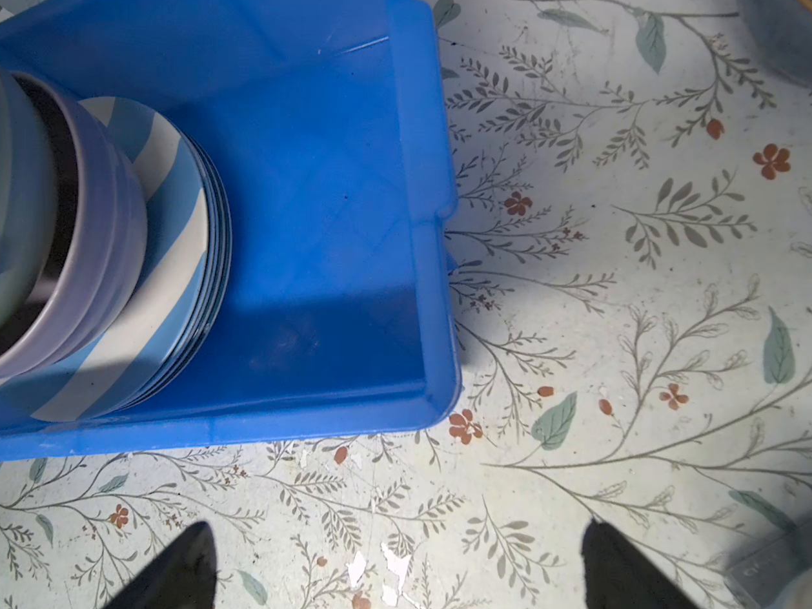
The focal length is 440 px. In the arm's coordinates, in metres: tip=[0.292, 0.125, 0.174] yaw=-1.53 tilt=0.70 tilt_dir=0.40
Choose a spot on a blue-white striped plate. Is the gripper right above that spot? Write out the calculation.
Blue-white striped plate: pixel (86, 385)
Where the gripper would land: (479, 446)
Error right in the image ≈ -0.238 m
Error up in the image ≈ 0.033 m
Image right, in the arm's axes = (cos(yaw), sin(yaw)) = (cos(-1.53), sin(-1.53)) = (0.041, -0.999)
Image up, in the arm's axes = (-sin(yaw), cos(yaw)) = (0.999, 0.041)
Move = error right × image right + error up × image up = -0.238 × (0.041, -0.999) + 0.033 × (0.999, 0.041) = (0.023, 0.239) m
Target = tip + move = (0.292, 0.125) + (0.023, 0.239) = (0.315, 0.364) m
Distance to move = √(0.023² + 0.239²) = 0.240 m
Lined up (within 0.02 m)? 0.240 ≥ 0.02, so no
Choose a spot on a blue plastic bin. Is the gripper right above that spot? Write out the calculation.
Blue plastic bin: pixel (263, 30)
Where the gripper would land: (479, 446)
Error right in the image ≈ -0.121 m
Error up in the image ≈ 0.240 m
Image right, in the arm's axes = (cos(yaw), sin(yaw)) = (cos(-1.53), sin(-1.53)) = (0.041, -0.999)
Image up, in the arm's axes = (-sin(yaw), cos(yaw)) = (0.999, 0.041)
Move = error right × image right + error up × image up = -0.121 × (0.041, -0.999) + 0.240 × (0.999, 0.041) = (0.235, 0.131) m
Target = tip + move = (0.292, 0.125) + (0.235, 0.131) = (0.527, 0.256) m
Distance to move = √(0.235² + 0.131²) = 0.269 m
Lined up (within 0.02 m)? 0.269 ≥ 0.02, so no
